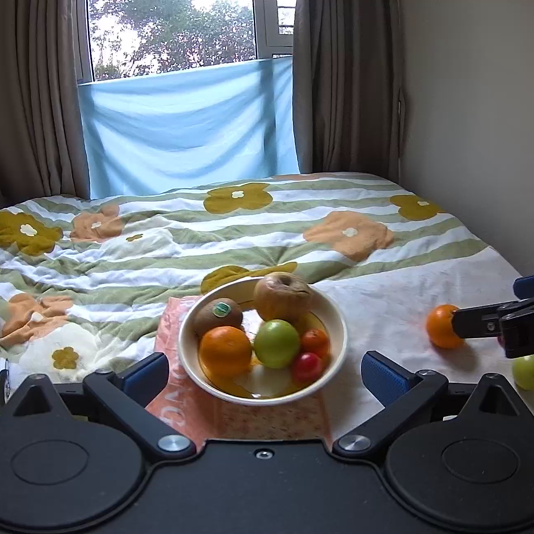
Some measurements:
how wide would u say the green apple located at x=276, y=344 is
[inches]
It's about 1.9 inches across.

Between the bowl located at x=240, y=290 and the blue sheet located at x=205, y=125, what's the distance (inches)?
I'd say 51.1 inches.

Which is closer to where the photo was taken from, the bowl or the blue sheet?
That's the bowl.

Roughly how far is the red fruit located at x=308, y=366 from the green apple located at x=276, y=344 in the actual scene (inches)?
My estimate is 1.6 inches.

